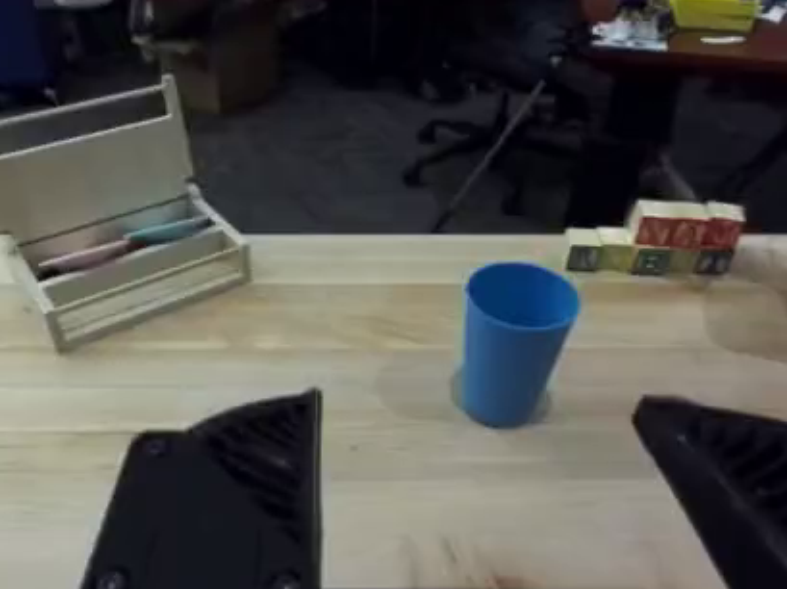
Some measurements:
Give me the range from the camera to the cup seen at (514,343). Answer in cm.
44.7 cm
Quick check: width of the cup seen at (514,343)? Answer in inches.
2.6 in
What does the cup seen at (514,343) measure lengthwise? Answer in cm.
11.8 cm
